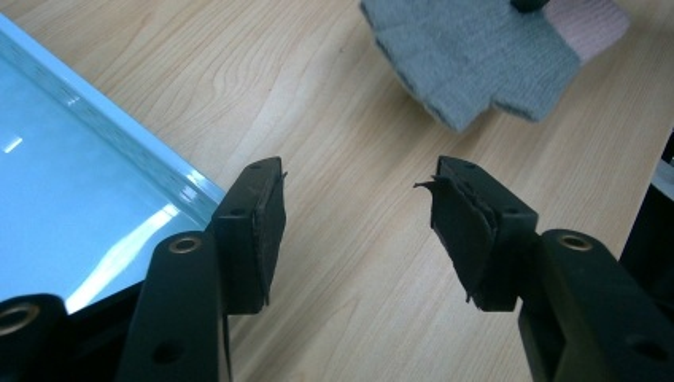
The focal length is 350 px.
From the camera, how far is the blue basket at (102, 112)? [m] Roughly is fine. About 0.13 m.
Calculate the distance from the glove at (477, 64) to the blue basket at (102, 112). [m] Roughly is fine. They're about 0.18 m apart.
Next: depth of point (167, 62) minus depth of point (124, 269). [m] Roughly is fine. 0.05 m more distance.
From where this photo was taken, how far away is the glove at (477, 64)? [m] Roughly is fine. I'd estimate 0.19 m.
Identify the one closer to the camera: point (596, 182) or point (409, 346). The nearer one is point (409, 346).
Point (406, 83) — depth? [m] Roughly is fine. Roughly 0.18 m.
